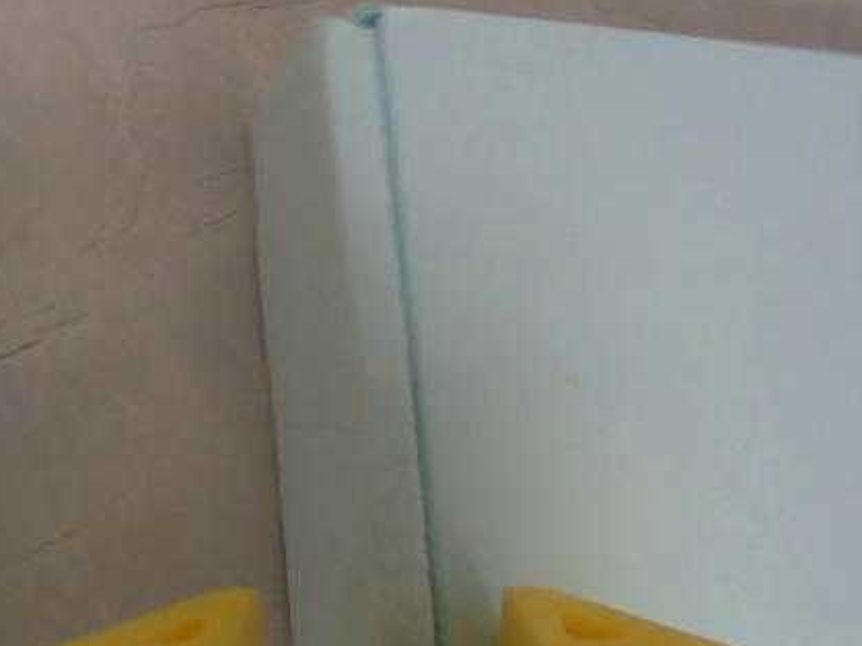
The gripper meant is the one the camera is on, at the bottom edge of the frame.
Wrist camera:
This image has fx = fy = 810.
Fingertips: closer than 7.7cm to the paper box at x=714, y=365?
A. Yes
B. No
A
